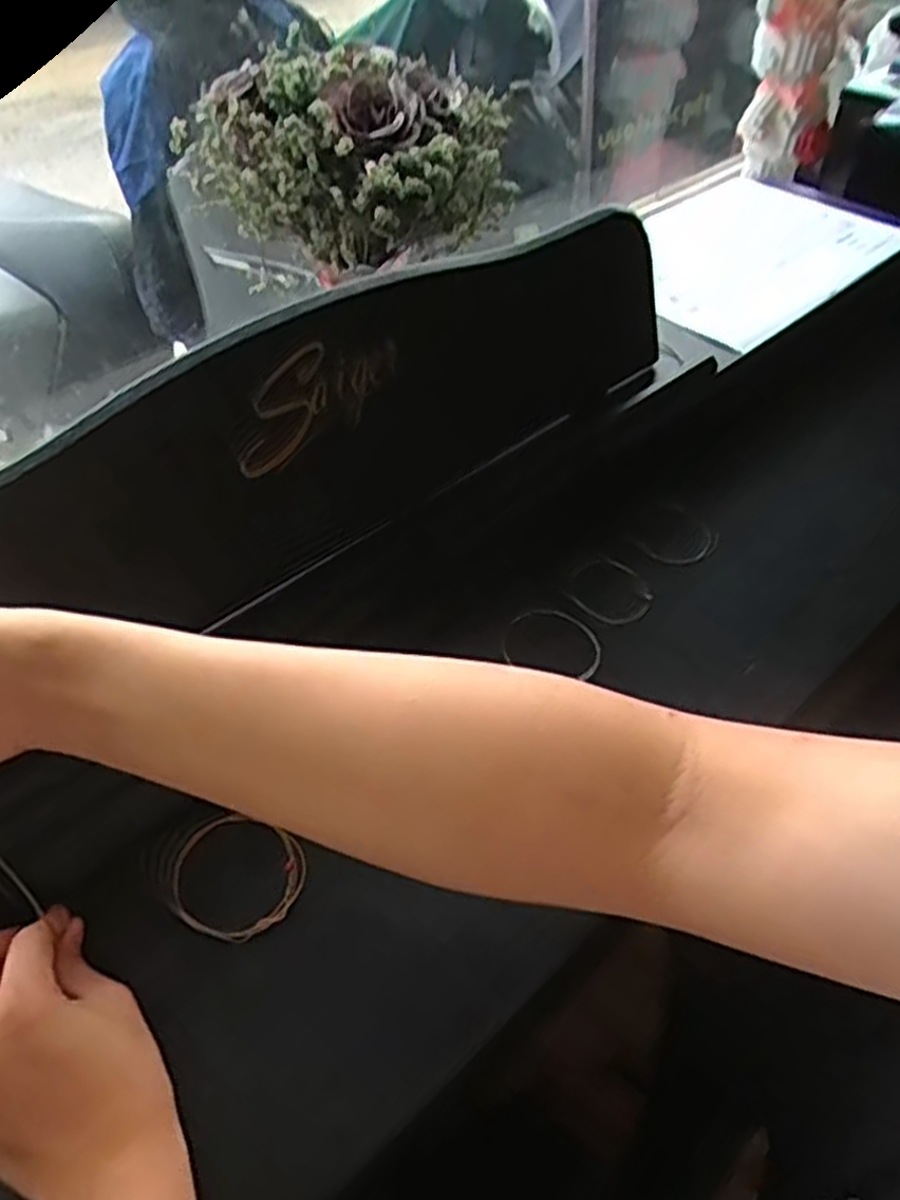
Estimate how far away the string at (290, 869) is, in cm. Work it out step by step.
Edges: (162, 877), (306, 877)
True size ≈ 7.6 cm
Size in the image = 306 - 162 = 144 px
Focal length ≈ 830 px
Distance = focal length · true size / size in the image = 830 · 7.6 / 144 = 43.8 cm
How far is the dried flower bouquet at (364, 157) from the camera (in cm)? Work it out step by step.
Edges: (170, 142), (505, 142)
True size ≈ 26.5 cm
Size in the image = 505 - 170 = 335 px
Distance = focal length · true size / size in the image = 830 · 26.5 / 335 = 65.7 cm
